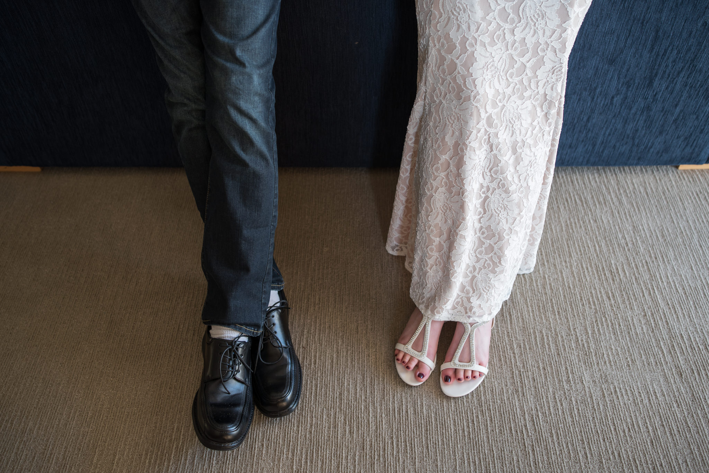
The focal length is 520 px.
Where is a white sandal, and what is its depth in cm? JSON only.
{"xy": [460, 365], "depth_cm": 105.0}
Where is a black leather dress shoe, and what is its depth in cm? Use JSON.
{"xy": [276, 364], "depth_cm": 102.2}
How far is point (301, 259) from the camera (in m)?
1.268
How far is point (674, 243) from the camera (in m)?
1.270
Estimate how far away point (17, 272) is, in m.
1.260
